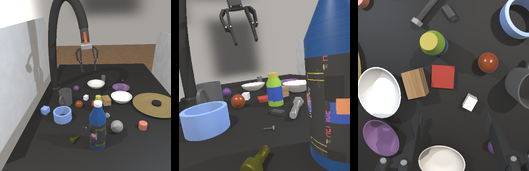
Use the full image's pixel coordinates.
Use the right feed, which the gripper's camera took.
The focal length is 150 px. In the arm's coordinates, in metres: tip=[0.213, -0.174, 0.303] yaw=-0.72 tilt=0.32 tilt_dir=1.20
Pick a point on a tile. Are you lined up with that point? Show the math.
Tile: pixel (442, 76)
Where the gripper would land: (459, 83)
Error right in the image ≈ -0.036 m
Error up in the image ≈ 0.017 m
Image right, in the arm's axes = (cos(yaw), sin(yaw)) = (cos(-0.72), sin(-0.72)) = (0.752, -0.659)
Image up, in the arm's axes = (-sin(yaw), cos(yaw)) = (0.659, 0.752)
Move = error right * image right + error up * image up = -0.036 * (0.752, -0.659) + 0.017 * (0.659, 0.752) = (-0.016, 0.037) m
New position = tip + move = (0.213, -0.174) + (-0.016, 0.037) = (0.197, -0.137) m
Length of the move = sqrt((-0.016)^2 + 0.037^2) = 0.040 m
Lined up (within 0.02 m)? 0.040 >= 0.02, so no
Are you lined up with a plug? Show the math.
Plug: pixel (449, 13)
Where the gripper would land: (459, 83)
Error right in the image ≈ -0.021 m
Error up in the image ≈ 0.159 m
Image right, in the arm's axes = (cos(yaw), sin(yaw)) = (cos(-0.72), sin(-0.72)) = (0.752, -0.659)
Image up, in the arm's axes = (-sin(yaw), cos(yaw)) = (0.659, 0.752)
Move = error right * image right + error up * image up = -0.021 * (0.752, -0.659) + 0.159 * (0.659, 0.752) = (0.089, 0.133) m
New position = tip + move = (0.213, -0.174) + (0.089, 0.133) = (0.302, -0.041) m
Length of the move = sqrt(0.089^2 + 0.133^2) = 0.160 m
Lined up (within 0.02 m)? 0.160 >= 0.02, so no
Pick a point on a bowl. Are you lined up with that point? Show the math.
Bowl: pixel (379, 92)
Where the gripper would land: (459, 83)
Error right in the image ≈ -0.204 m
Error up in the image ≈ -0.025 m
Image right, in the arm's axes = (cos(yaw), sin(yaw)) = (cos(-0.72), sin(-0.72)) = (0.752, -0.659)
Image up, in the arm's axes = (-sin(yaw), cos(yaw)) = (0.659, 0.752)
Move = error right * image right + error up * image up = -0.204 * (0.752, -0.659) + (-0.025) * (0.659, 0.752) = (-0.170, 0.116) m
New position = tip + move = (0.213, -0.174) + (-0.170, 0.116) = (0.043, -0.058) m
Length of the move = sqrt((-0.170)^2 + 0.116^2) = 0.206 m
Lined up (within 0.02 m)? 0.206 >= 0.02, so no
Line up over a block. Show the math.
Block: pixel (470, 102)
Where the gripper would land: (459, 83)
Error right in the image ≈ 0.024 m
Error up in the image ≈ -0.036 m
Image right, in the arm's axes = (cos(yaw), sin(yaw)) = (cos(-0.72), sin(-0.72)) = (0.752, -0.659)
Image up, in the arm's axes = (-sin(yaw), cos(yaw)) = (0.659, 0.752)
Move = error right * image right + error up * image up = 0.024 * (0.752, -0.659) + (-0.036) * (0.659, 0.752) = (-0.006, -0.043) m
New position = tip + move = (0.213, -0.174) + (-0.006, -0.043) = (0.207, -0.217) m
Length of the move = sqrt((-0.006)^2 + (-0.043)^2) = 0.043 m
Lined up to begin with (within 0.02 m)? 0.043 >= 0.02, so no
